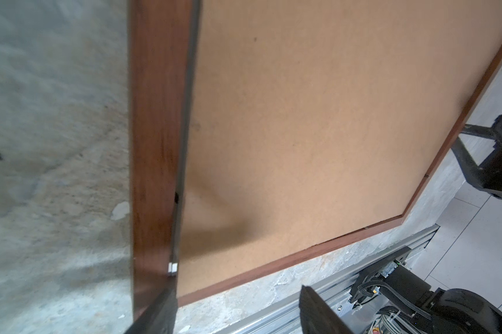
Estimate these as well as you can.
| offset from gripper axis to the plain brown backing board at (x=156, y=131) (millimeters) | 29 to the left, 72 up |
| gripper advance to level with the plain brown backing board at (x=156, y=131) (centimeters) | 1.0 |
